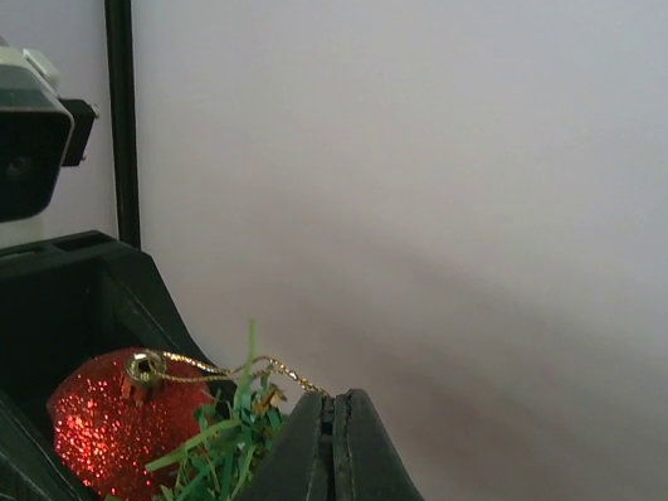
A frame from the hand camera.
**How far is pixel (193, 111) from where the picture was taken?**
68.6 cm

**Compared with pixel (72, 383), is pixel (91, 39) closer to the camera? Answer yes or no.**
No

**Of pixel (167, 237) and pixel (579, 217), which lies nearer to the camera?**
Pixel (579, 217)

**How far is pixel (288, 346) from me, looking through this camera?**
67.2 cm

